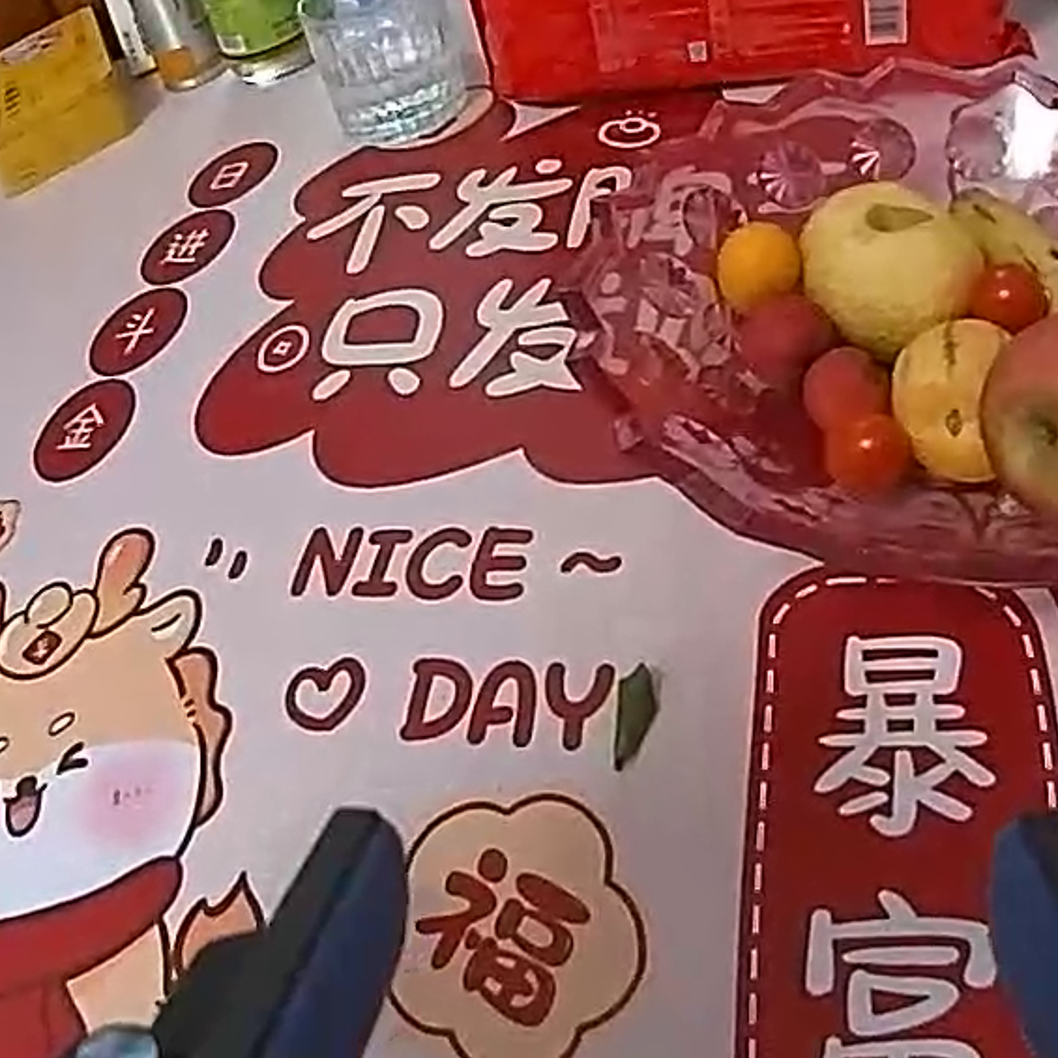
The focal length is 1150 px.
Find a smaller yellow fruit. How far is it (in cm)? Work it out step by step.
Position in the image: (950, 397)
Opposite edges: (937, 482), (956, 320)
Apparent size = sqrt((956 - 937)**2 + (482 - 320)**2) = 163 px
True size ~ 5.4 cm
Distance = focal length * true size / apparent size = 1150 * 5.4 / 163 = 38.1 cm
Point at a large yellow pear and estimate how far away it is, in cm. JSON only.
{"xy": [888, 268], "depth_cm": 39.2}
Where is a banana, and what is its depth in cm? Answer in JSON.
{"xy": [1036, 253], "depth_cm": 40.6}
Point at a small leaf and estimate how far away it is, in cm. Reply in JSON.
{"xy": [637, 714], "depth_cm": 35.6}
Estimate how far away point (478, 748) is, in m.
0.36
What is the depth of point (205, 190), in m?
0.60
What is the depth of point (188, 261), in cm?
55.3
